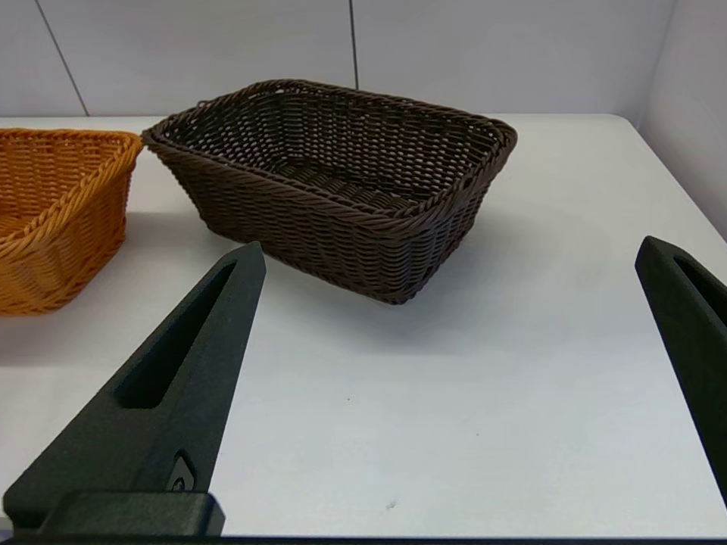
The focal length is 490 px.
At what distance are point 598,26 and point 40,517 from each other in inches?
29.26

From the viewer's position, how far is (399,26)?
650mm

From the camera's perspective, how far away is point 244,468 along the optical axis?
0.295 metres

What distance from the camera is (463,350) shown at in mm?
353

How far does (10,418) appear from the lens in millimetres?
341

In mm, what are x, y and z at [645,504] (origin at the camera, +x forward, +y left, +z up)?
(252, -154, -127)

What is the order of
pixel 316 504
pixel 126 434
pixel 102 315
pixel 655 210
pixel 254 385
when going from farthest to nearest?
pixel 655 210 > pixel 102 315 > pixel 254 385 > pixel 316 504 > pixel 126 434

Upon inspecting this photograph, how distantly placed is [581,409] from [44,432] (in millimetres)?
346

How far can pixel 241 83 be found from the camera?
2.408 ft

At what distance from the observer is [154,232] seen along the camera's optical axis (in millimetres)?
515

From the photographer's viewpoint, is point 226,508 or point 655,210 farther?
point 655,210

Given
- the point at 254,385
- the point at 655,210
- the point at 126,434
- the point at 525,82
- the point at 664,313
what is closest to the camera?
the point at 126,434

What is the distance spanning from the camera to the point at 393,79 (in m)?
0.698

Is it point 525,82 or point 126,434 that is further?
point 525,82

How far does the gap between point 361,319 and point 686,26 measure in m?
0.545

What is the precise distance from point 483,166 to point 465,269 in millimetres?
98

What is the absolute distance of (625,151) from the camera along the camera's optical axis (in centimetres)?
59.2

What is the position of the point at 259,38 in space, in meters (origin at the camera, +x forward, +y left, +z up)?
(0.687, 0.142, 0.322)

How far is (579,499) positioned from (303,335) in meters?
0.218

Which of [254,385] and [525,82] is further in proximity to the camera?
[525,82]

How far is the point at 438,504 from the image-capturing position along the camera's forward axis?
10.44 inches

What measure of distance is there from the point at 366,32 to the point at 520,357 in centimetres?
51.2

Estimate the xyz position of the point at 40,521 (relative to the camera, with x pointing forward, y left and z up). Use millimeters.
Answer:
(66, 41, -32)
